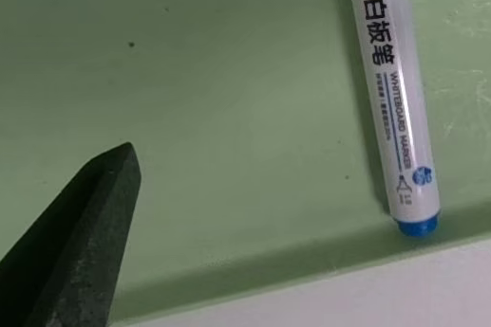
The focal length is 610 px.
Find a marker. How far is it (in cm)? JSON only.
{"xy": [393, 61], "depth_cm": 17.2}
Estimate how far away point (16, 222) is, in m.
0.20
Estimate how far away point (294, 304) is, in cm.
22.5
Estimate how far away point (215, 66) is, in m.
0.18
